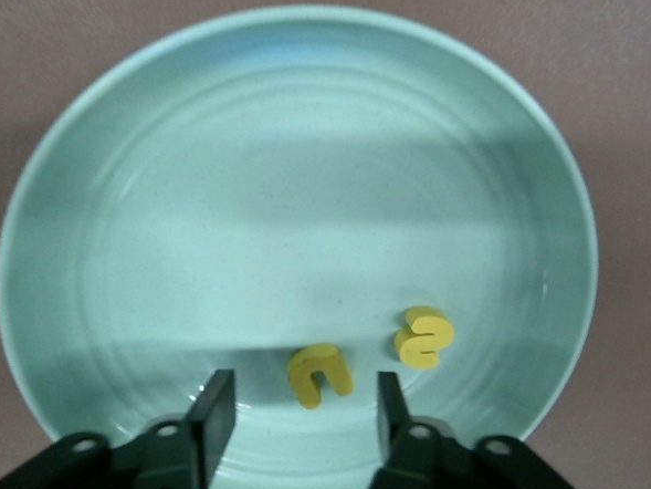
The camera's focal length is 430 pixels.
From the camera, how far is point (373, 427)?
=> 19cm
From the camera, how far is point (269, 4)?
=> 13cm
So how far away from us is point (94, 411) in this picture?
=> 16cm
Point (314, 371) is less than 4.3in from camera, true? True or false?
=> False
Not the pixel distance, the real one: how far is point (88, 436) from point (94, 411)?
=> 5cm
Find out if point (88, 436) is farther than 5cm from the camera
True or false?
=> True
